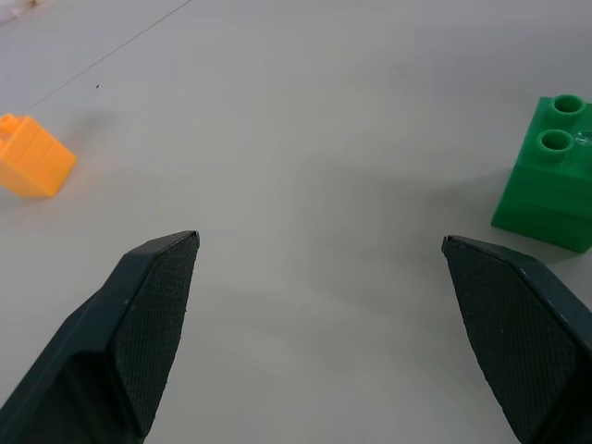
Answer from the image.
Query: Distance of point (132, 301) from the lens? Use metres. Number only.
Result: 0.063
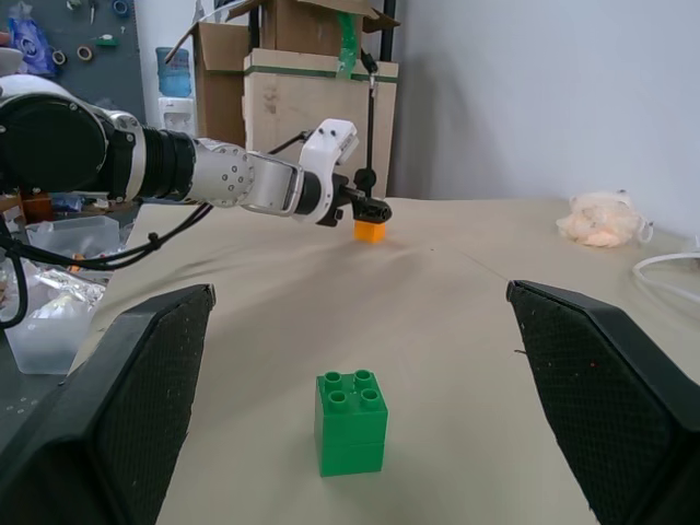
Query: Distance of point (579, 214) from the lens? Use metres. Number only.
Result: 0.634
